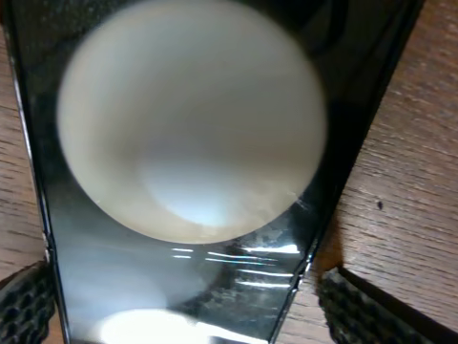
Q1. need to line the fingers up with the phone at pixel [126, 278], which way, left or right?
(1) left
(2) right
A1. (1)

